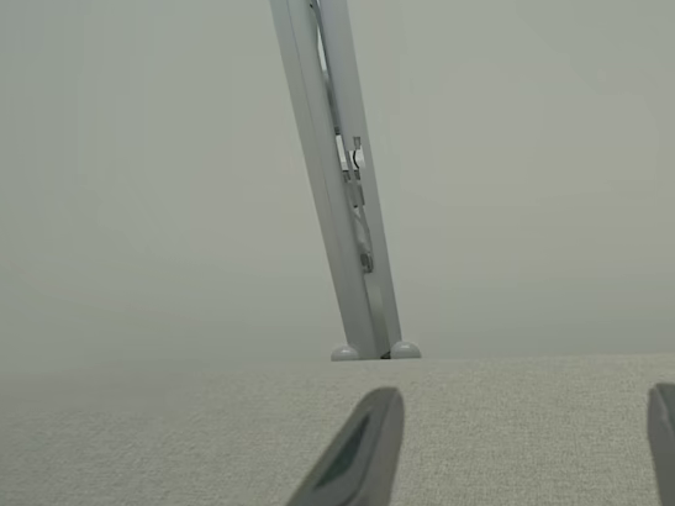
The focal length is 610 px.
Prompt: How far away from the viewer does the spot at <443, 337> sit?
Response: Roughly 31.5 in

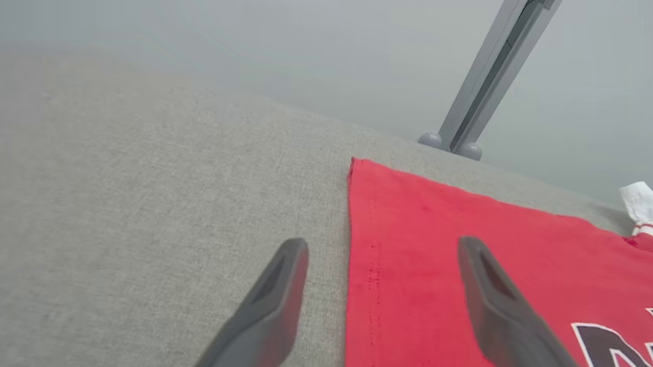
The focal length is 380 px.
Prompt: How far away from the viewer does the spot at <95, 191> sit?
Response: Roughly 8.7 in

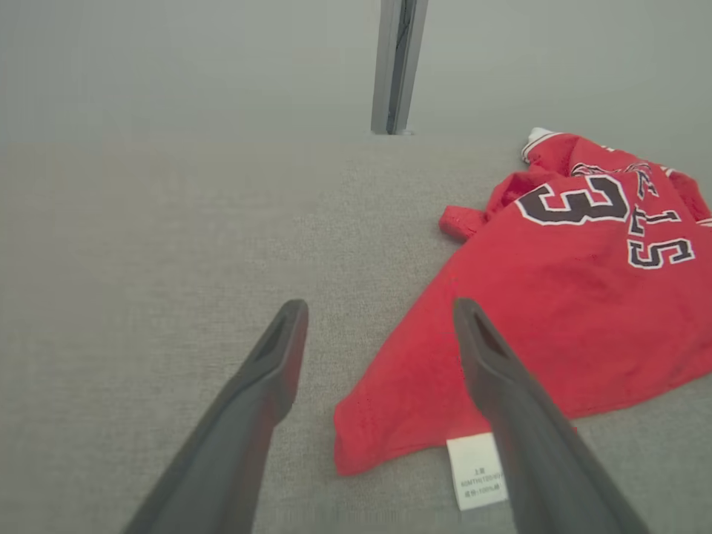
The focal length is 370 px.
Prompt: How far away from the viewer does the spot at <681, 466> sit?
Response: Roughly 7.1 in

